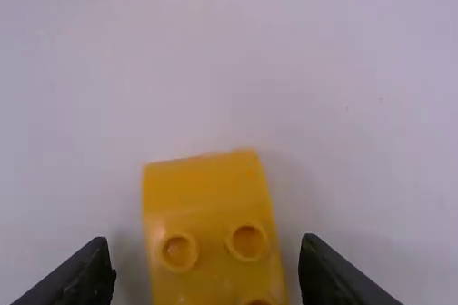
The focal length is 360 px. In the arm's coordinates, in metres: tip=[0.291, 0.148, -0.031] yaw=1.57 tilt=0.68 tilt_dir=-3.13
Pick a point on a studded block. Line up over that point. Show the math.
Studded block: pixel (211, 190)
Spot straight below the gripper: (206, 257)
Error right in the image: about 0.002 m
Error up in the image: about 0.017 m
Image right, in the arm's axes = (cos(yaw), sin(yaw)) = (cos(1.57), sin(1.57)) = (0.001, 1.000)
Image up, in the arm's axes = (-sin(yaw), cos(yaw)) = (-1.000, 0.001)
Move = error right * image right + error up * image up = 0.002 * (0.001, 1.000) + 0.017 * (-1.000, 0.001) = (-0.017, 0.002) m
Goal = tip + move = (0.291, 0.148) + (-0.017, 0.002) = (0.274, 0.150) m
Distance to move = sqrt((-0.017)^2 + 0.002^2) = 0.017 m
Lined up already (within 0.02 m)? 0.017 < 0.02, so yes
